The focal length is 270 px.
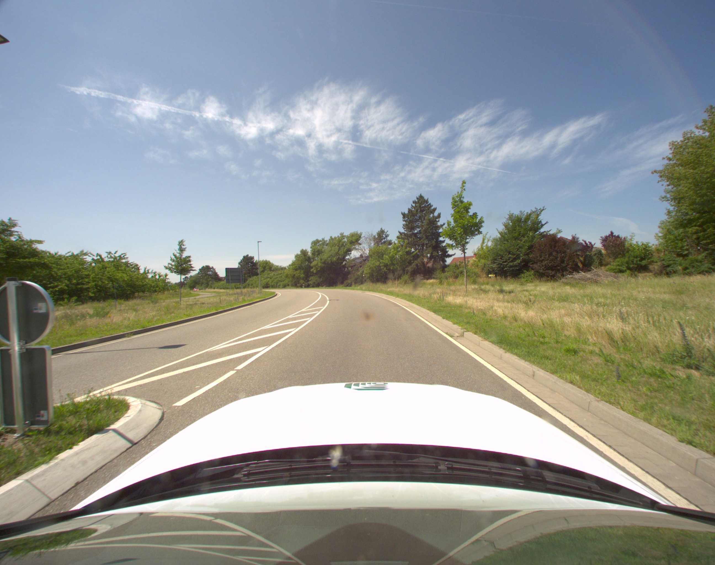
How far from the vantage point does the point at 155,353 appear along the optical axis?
20.7 ft

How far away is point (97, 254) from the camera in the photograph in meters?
38.5

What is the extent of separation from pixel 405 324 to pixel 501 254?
2760cm

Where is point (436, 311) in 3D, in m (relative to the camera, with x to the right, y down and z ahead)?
(2.96, 1.20, 10.73)

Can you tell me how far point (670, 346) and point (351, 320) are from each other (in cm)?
780

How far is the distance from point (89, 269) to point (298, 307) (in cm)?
3459

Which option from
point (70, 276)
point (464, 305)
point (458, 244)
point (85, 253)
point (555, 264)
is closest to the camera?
point (464, 305)

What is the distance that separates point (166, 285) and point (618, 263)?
5674 centimetres

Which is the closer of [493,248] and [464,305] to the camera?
[464,305]

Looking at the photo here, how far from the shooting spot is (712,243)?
20.2 meters

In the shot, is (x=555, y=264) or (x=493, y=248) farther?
(x=493, y=248)

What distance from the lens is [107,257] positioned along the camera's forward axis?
129ft

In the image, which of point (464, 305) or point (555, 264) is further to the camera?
point (555, 264)

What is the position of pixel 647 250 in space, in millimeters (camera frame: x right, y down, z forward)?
(25623, -2687, 24084)

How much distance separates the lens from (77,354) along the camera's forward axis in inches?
265

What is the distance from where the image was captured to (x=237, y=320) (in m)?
11.5

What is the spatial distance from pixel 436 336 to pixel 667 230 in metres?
31.9

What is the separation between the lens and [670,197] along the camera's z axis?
20.7m

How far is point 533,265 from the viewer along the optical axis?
1110 inches

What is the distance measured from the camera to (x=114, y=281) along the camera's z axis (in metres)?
34.4

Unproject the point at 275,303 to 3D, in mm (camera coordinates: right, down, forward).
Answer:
(-6352, 1616, 19559)

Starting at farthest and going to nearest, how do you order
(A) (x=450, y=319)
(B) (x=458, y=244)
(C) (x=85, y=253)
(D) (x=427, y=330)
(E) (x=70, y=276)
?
(C) (x=85, y=253) > (E) (x=70, y=276) > (B) (x=458, y=244) > (A) (x=450, y=319) > (D) (x=427, y=330)

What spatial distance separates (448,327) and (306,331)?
4328 millimetres
